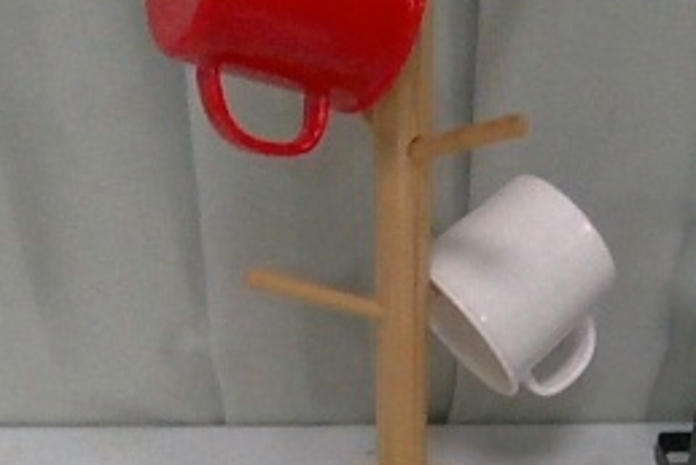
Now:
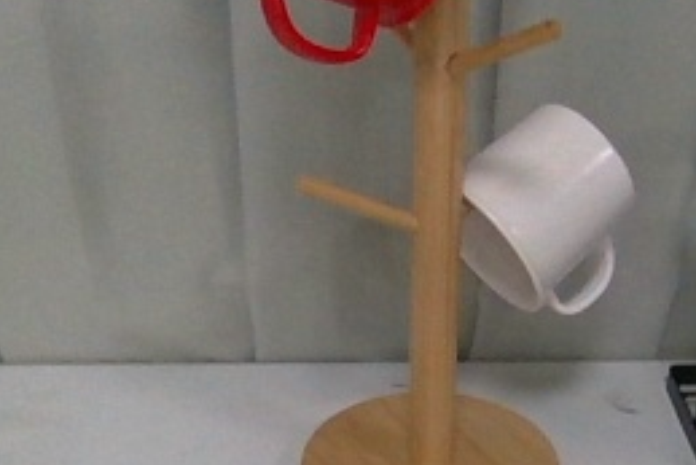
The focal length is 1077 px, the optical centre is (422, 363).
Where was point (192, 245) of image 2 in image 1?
[152, 312]
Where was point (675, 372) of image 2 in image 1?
[664, 440]
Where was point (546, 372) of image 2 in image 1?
[528, 437]
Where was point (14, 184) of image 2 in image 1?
out of view
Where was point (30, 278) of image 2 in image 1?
out of view
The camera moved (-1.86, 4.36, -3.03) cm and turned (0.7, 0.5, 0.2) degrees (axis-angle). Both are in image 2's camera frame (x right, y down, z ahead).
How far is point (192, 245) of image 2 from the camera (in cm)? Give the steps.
Match in image 1: (152, 312)
Lens distortion: small
Without the rotation = (152, 312) rotated by (-0.7, -0.5, -0.2) degrees = (142, 326)
Shift in y = 326 - 245 = 81 px
Pixels from centre = 326 - 363 = -37 px
Depth = (focal length × move down - pixels from centre × move ahead) / shift = (1077 × 4.36 - (-37) × (-3.03)) / 81 = (4695.72 - 112.11) / 81 = 4583.61 / 81 = 56.6 cm
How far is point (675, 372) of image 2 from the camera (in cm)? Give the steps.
Match in image 1: (664, 440)
Lens distortion: small
Without the rotation = (664, 440) rotated by (-0.7, -0.5, -0.2) degrees = (655, 452)
Shift in y = 452 - 372 = 80 px
Pixels from centre = 452 - 363 = 89 px
Depth = (focal length × move down - pixels from centre × move ahead) / shift = (1077 × 4.36 - 89 × (-3.03)) / 80 = (4695.72 - (-269.67)) / 80 = 4965.39 / 80 = 62.1 cm
